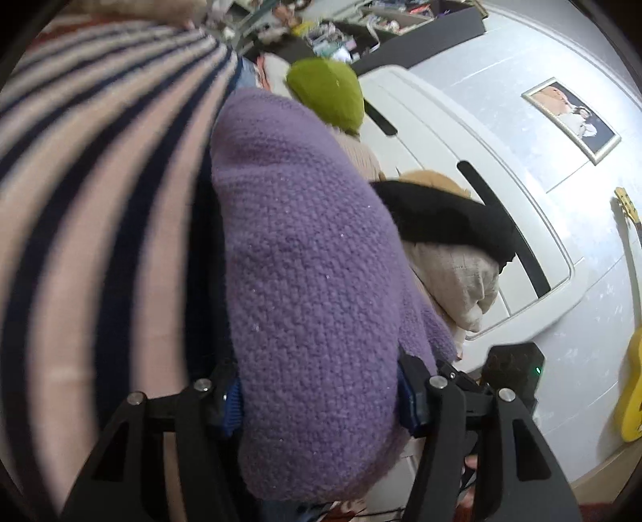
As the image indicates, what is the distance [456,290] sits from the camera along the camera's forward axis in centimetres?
37.1

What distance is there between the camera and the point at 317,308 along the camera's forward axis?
0.300ft

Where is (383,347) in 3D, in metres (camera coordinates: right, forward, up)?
(0.025, 0.093, -0.031)

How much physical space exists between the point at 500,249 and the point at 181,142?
49.4 cm

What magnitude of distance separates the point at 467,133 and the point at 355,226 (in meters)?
0.994

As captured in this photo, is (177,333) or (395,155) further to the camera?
(395,155)

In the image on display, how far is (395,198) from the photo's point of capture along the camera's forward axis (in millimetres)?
425

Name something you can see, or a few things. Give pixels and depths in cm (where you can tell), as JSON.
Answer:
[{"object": "black garment", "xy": [445, 217], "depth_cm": 37.0}, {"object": "striped garment", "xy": [100, 181]}]

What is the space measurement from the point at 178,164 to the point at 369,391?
10.85 inches

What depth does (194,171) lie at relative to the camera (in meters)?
0.237

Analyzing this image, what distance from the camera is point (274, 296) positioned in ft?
0.306

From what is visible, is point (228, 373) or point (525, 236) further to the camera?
point (525, 236)

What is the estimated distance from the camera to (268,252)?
3.83 inches

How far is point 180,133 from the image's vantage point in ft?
0.799

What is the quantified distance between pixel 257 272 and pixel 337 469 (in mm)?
87

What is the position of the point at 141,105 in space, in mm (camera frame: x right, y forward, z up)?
(-229, 197, 211)

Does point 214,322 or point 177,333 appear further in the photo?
point 214,322

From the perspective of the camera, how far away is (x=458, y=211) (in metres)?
0.355
